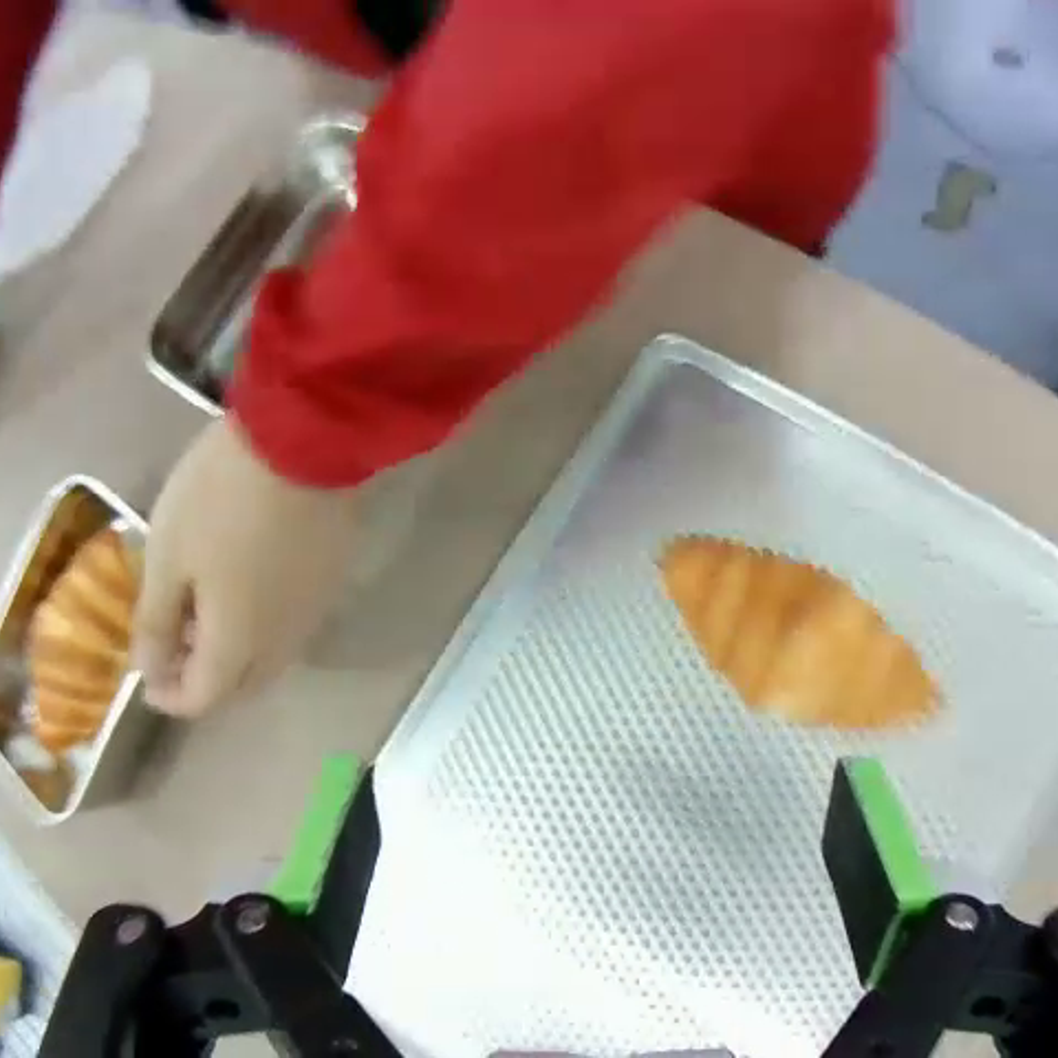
- What distance is the croissant-shaped bread from the camera at (centimeters)?
- 33.3 cm
- I'm about to grab the croissant-shaped bread. How wide is it (centimeters)?
- 6.7 cm
